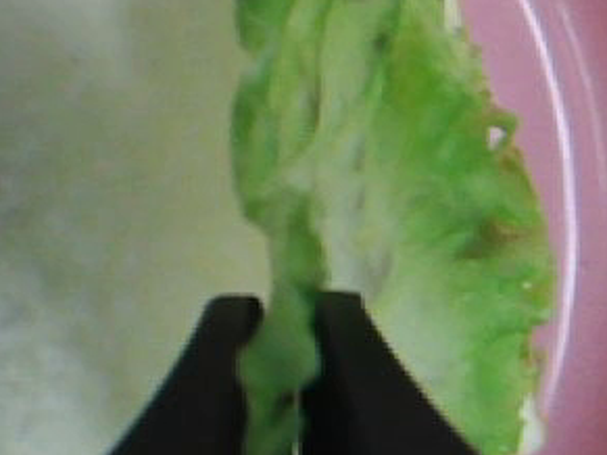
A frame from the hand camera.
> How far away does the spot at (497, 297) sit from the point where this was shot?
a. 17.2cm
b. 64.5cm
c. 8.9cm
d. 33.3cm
a
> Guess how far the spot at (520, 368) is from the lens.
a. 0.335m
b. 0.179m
b
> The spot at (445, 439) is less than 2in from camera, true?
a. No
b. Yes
a
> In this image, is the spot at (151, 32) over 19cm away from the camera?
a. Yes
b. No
b
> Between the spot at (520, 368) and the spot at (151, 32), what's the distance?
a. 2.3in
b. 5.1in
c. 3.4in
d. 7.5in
c
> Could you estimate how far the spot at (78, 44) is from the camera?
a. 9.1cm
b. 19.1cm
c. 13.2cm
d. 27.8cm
c
